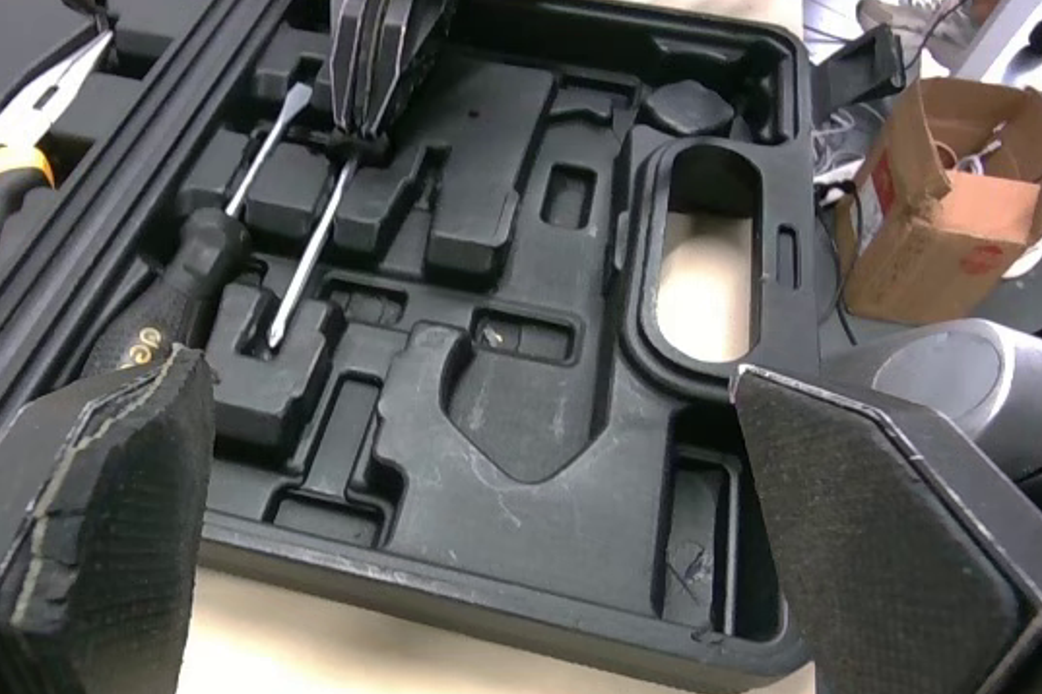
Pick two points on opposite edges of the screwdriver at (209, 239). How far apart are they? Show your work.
Actual span ≈ 1.9 cm
Edge pixels: (186, 223), (243, 264)
Apparent span = √((243 − 186)² + (264 − 223)²) = 70 px
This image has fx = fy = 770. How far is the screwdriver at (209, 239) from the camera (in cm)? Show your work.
Depth = focal length × actual span / apparent span = 770 × 1.9 / 70 = 20.9 cm
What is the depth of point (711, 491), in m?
0.185
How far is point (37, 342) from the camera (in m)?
0.181
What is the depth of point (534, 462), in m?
0.189
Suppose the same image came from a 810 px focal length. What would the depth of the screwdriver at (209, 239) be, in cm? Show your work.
Depth = focal length × actual span / apparent span = 810 × 1.9 / 70 = 22.0 cm
